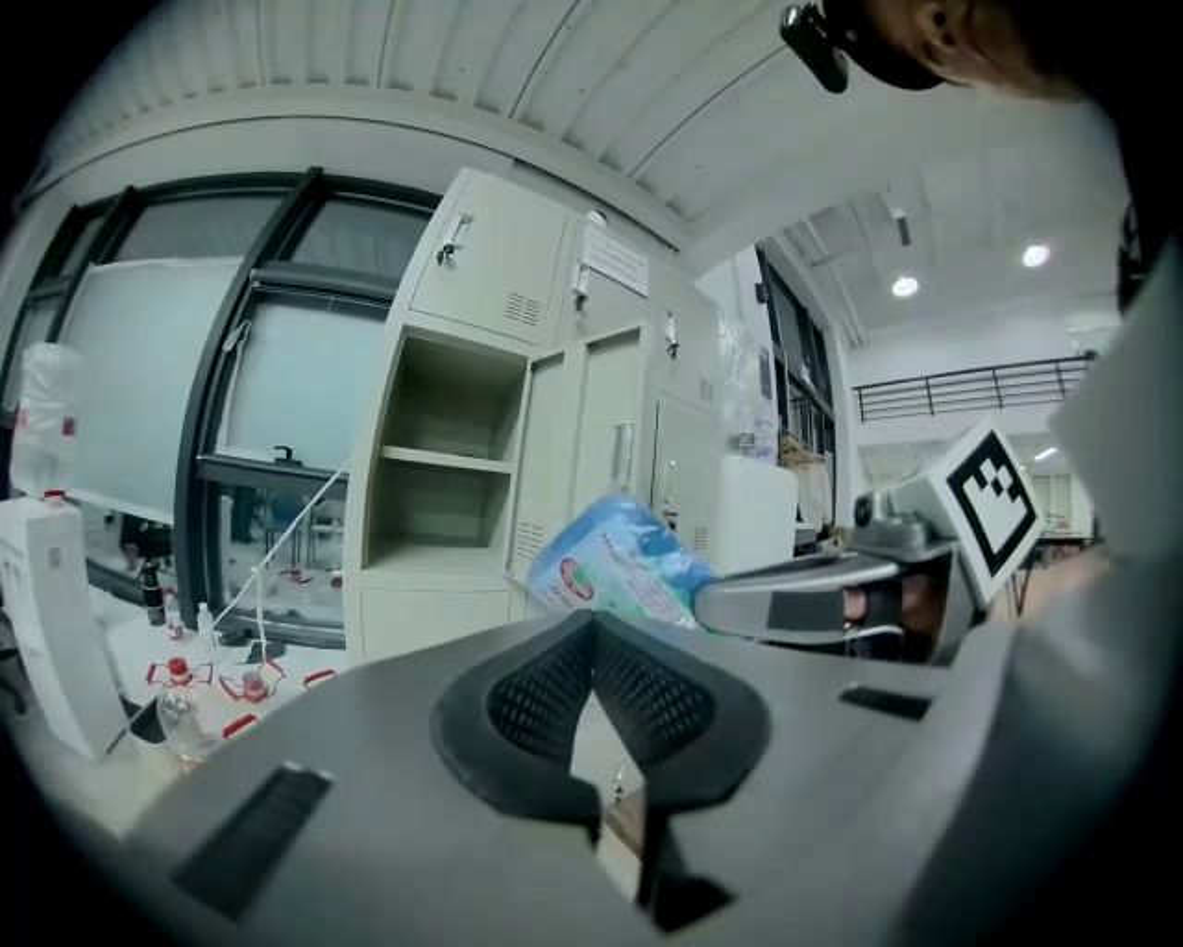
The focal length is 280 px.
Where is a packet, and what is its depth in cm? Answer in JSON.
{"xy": [620, 563], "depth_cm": 15.3}
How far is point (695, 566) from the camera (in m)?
0.154
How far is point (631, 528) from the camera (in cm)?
15.4
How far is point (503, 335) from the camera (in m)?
0.495
